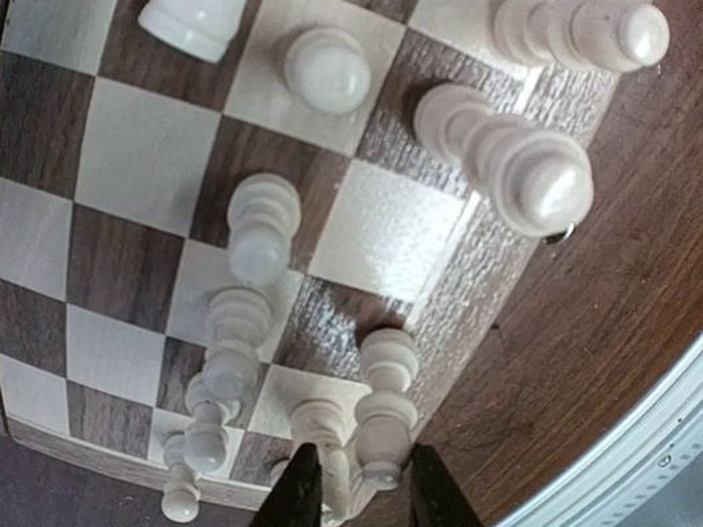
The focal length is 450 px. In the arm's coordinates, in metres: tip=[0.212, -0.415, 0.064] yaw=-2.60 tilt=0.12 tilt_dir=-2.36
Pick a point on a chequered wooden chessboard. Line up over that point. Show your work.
Chequered wooden chessboard: pixel (122, 141)
Going straight down, the gripper lands at: (354, 375)
Error right in the image ~ -0.051 m
Error up in the image ~ 0.070 m
Image right, in the arm's axes = (cos(yaw), sin(yaw)) = (cos(-2.60), sin(-2.60)) = (-0.857, -0.516)
Image up, in the arm's axes = (-sin(yaw), cos(yaw)) = (0.516, -0.857)
Move = error right * image right + error up * image up = -0.051 * (-0.857, -0.516) + 0.070 * (0.516, -0.857) = (0.080, -0.034) m
Target = tip + move = (0.212, -0.415) + (0.080, -0.034) = (0.292, -0.449) m
Length of the move = sqrt(0.080**2 + (-0.034)**2) = 0.087 m
Lined up before the move (within 0.02 m)? 0.087 >= 0.02, so no
